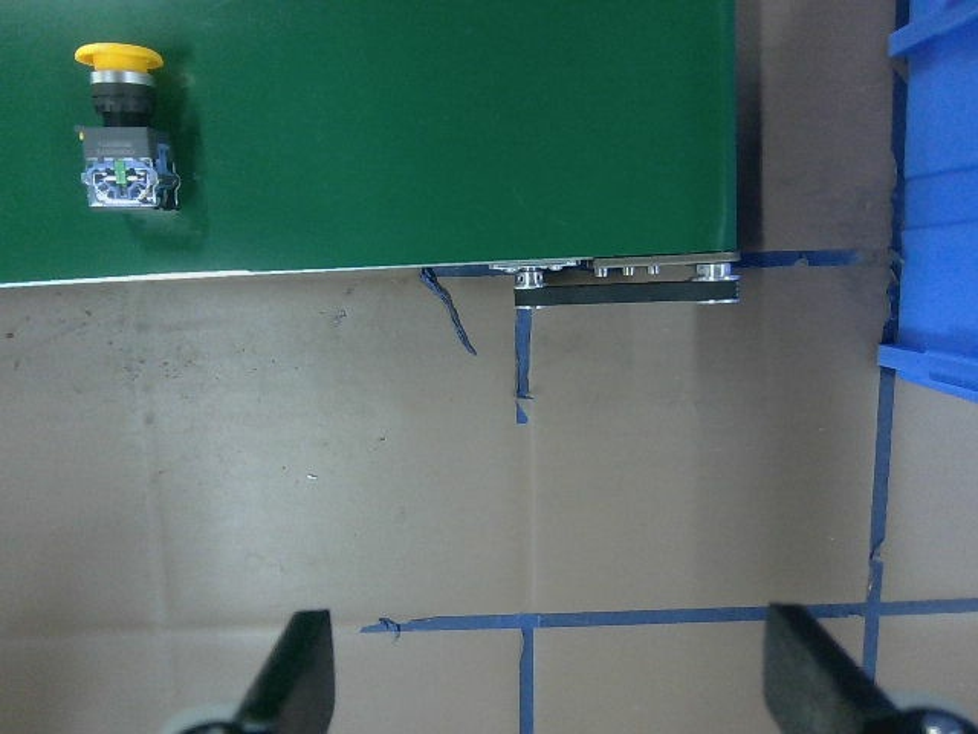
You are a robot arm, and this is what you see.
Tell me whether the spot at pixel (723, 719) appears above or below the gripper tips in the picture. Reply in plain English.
In the picture, the spot at pixel (723, 719) is below the gripper tips.

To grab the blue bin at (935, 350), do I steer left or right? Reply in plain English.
To center on the blue bin at (935, 350), the arm must translate right.

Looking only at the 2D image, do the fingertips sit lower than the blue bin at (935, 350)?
Yes.

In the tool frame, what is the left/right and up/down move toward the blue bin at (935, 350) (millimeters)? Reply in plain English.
Aligning the claw with the blue bin at (935, 350) in gripper coordinates takes 242 millimeters right and 45 millimeters up.

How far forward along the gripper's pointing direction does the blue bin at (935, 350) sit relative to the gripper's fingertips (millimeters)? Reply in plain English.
The gripper's remaining advance to be level with the blue bin at (935, 350) is 249 millimeters.

